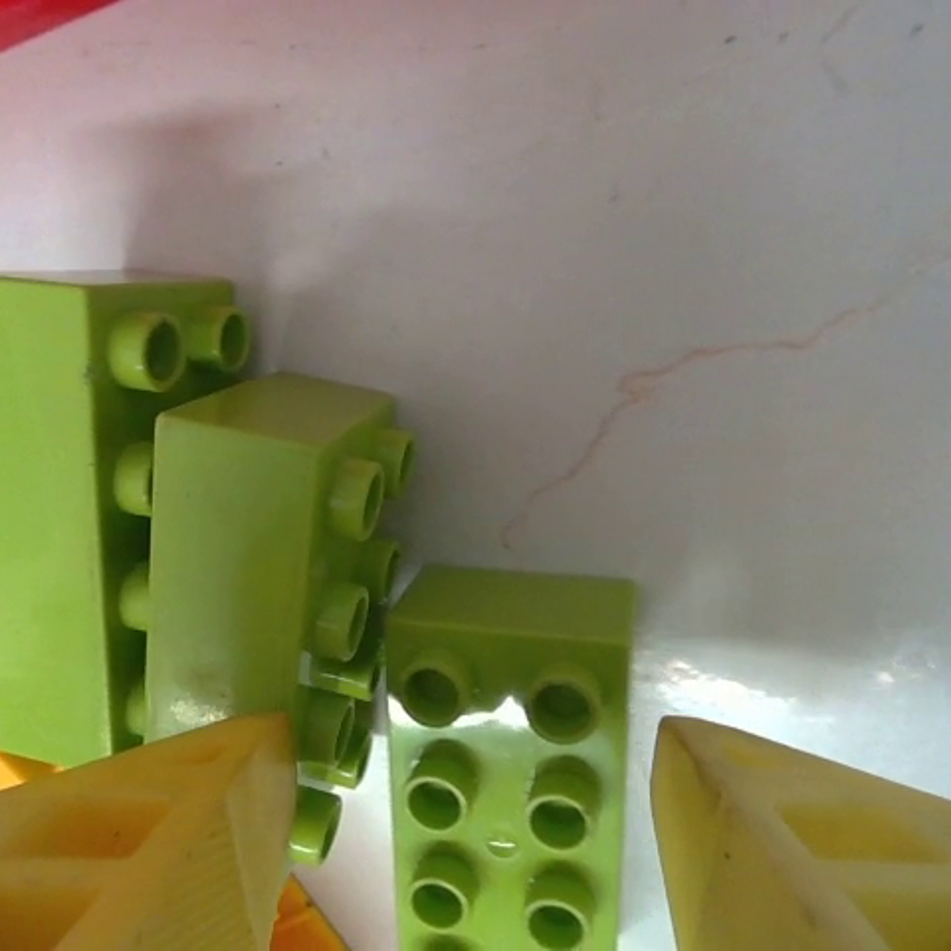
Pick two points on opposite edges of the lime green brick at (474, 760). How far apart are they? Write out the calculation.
Real size: about 3.1 cm
Edges: (390, 756), (625, 769)
Size in the image = sqrt((625 - 390)^2 + (769 - 756)^2) = 235 px
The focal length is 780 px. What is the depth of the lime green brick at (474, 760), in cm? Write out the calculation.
Distance = focal length * real size / size in the image = 780 * 3.1 / 235 = 10.3 cm
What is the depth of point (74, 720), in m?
0.10
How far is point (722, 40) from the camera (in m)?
0.09
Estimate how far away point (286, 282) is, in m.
0.11
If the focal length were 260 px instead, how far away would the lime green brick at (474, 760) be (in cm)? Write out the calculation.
Distance = focal length * real size / size in the image = 260 * 3.1 / 235 = 3.4 cm
